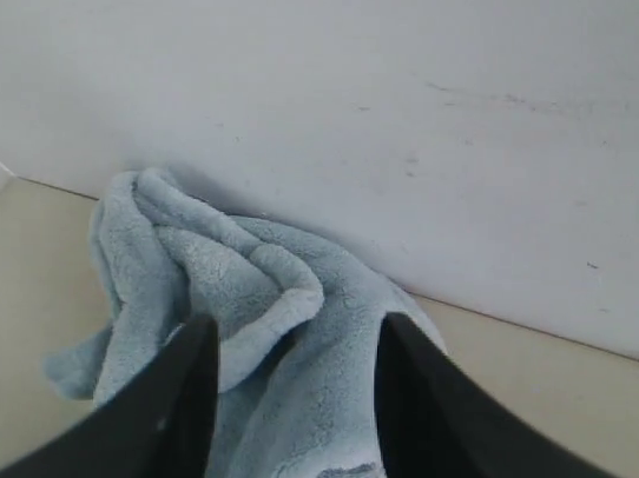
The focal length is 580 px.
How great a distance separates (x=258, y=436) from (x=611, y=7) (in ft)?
0.675

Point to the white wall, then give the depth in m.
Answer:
(399, 37), 0.188 m

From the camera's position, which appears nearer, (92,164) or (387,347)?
(387,347)

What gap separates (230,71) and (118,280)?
13.9 centimetres

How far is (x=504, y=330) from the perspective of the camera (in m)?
0.294

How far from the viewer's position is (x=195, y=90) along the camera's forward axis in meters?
0.289

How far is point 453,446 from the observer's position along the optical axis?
0.245 ft

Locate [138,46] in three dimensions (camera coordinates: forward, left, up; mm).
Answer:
(279, 89, 95)

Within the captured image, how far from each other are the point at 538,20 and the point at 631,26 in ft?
0.075

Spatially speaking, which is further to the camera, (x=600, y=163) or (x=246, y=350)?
(x=246, y=350)

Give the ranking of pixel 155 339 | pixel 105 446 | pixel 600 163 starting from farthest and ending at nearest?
pixel 155 339, pixel 600 163, pixel 105 446

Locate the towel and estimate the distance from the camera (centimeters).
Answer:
(270, 277), 29.6 centimeters

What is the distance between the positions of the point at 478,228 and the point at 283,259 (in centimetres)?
9.7

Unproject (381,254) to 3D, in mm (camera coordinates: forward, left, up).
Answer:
(322, -34, -9)

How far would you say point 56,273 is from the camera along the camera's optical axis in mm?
559

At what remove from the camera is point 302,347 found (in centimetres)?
26.2

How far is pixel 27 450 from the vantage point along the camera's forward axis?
0.405m

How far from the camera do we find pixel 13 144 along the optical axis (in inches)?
25.05

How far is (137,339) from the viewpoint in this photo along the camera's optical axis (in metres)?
0.306
